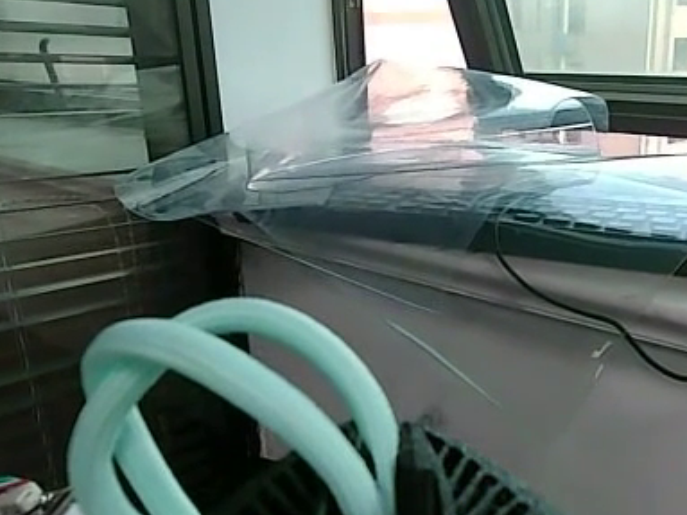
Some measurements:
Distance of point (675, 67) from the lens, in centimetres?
Roughly 92 centimetres.
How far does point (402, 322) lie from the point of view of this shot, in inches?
Approximately 27 inches.
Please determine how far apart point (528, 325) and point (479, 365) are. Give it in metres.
It's about 0.07 metres.
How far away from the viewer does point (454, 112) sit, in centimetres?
Somewhere near 86 centimetres.
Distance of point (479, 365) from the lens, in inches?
Roughly 25 inches from the viewpoint.
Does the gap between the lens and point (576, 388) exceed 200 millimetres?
yes
